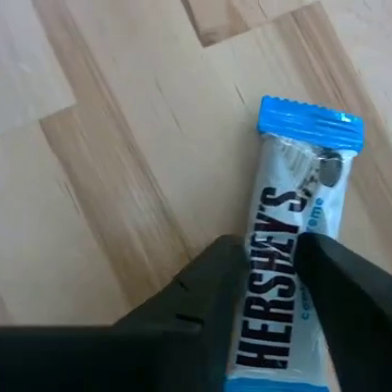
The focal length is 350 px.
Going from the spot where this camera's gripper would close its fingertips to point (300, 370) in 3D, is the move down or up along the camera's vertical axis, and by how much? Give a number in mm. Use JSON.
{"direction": "down", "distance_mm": 27}

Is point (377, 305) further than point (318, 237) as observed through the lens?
No

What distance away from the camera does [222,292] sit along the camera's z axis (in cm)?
7.3

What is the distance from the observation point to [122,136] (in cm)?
9.8

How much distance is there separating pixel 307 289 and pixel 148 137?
0.060m

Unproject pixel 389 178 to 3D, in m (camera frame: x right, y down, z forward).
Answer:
(0.056, -0.005, 0.095)

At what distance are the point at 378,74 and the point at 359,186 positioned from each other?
34 millimetres

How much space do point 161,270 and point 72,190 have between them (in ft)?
0.104

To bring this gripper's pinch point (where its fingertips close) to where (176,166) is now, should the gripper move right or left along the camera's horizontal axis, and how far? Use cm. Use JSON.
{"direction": "left", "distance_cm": 3.2}

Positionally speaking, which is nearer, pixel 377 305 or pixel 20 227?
pixel 377 305

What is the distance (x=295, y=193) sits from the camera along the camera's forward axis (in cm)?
8.8

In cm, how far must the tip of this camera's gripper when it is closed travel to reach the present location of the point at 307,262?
1.5

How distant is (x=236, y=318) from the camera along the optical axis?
88mm

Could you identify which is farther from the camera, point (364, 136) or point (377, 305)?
point (364, 136)

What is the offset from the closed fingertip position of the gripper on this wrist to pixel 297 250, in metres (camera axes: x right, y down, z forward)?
(-0.001, -0.004, -0.018)

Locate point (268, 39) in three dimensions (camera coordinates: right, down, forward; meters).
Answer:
(0.021, -0.044, 0.098)

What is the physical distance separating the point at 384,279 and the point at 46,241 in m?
0.083

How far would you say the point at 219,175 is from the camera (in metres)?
0.097

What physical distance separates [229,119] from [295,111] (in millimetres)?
18

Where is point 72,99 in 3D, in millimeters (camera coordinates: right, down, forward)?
(-32, -26, 99)

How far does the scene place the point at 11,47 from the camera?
0.329ft

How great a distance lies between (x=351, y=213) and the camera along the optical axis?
0.095 metres

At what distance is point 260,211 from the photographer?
0.295ft

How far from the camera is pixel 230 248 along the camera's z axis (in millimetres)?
92
